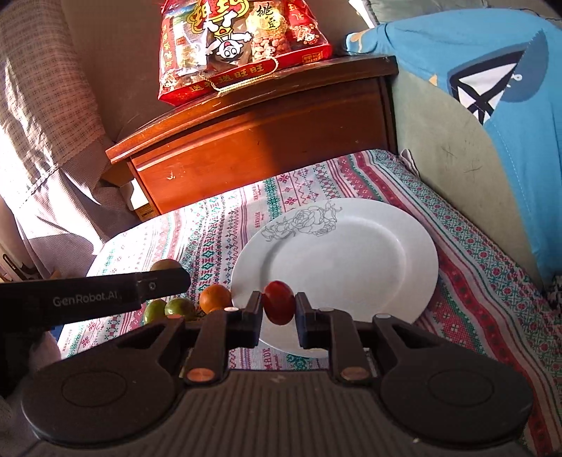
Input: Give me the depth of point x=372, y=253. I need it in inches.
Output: Point x=372, y=253 lies at roughly 9.9 in from the camera.
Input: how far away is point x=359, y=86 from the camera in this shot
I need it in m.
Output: The depth of point x=359, y=86 is 0.335 m.
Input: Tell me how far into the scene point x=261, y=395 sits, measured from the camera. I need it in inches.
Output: In this image, the depth of point x=261, y=395 is roughly 2.0 in.
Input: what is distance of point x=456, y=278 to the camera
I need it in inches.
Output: The camera sees point x=456, y=278 at a depth of 7.5 in.
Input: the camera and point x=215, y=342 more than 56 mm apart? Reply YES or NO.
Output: YES
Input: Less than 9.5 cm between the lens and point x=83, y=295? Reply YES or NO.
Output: NO
